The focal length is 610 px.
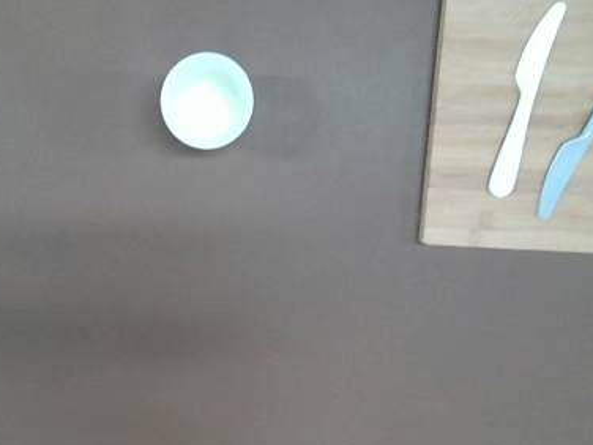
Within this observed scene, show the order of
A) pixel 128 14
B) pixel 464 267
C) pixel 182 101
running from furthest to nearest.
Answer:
pixel 464 267 > pixel 128 14 > pixel 182 101

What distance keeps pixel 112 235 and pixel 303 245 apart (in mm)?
188

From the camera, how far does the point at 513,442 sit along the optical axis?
2.086 feet

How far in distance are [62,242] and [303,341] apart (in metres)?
0.261

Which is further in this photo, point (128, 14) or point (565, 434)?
point (565, 434)

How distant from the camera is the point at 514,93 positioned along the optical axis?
58.3cm

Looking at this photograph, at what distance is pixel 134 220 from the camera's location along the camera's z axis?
0.591m

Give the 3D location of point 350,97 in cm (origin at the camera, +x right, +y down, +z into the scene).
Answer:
(4.9, -11.6, 59.1)

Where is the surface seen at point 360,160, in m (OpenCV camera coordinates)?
(0.059, -0.058, 0.597)

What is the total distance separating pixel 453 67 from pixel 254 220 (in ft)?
0.744

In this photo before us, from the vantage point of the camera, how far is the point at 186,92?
20.62 inches

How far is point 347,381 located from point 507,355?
16.1cm

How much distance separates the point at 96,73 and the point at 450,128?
333 millimetres

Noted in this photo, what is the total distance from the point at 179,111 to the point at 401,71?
8.35 inches

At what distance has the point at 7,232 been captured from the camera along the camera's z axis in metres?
0.584

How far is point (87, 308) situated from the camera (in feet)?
1.957

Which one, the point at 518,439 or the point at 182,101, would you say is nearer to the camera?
the point at 182,101

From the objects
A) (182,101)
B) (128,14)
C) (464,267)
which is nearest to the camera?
(182,101)

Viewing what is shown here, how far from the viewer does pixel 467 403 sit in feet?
2.062

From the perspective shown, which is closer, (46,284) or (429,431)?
(46,284)

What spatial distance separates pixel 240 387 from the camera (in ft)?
2.014

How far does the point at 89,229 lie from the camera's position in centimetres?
58.9

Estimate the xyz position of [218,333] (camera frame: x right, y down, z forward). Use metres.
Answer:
(-0.079, 0.113, 0.606)
